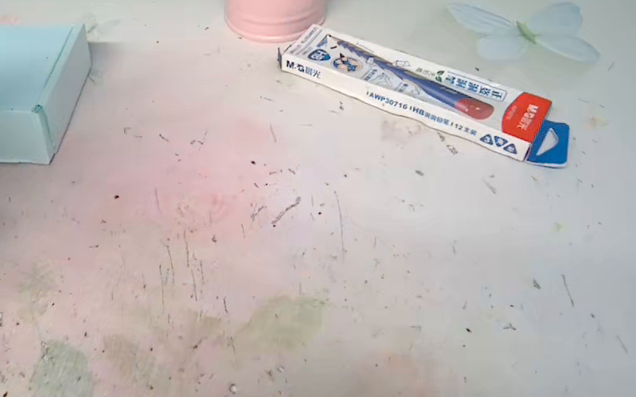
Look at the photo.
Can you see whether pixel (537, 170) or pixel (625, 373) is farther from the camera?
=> pixel (537, 170)
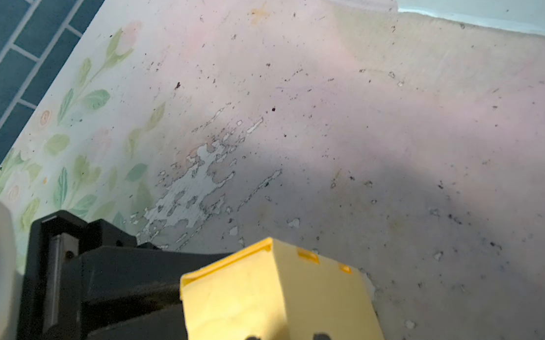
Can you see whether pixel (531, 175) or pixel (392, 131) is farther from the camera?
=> pixel (392, 131)
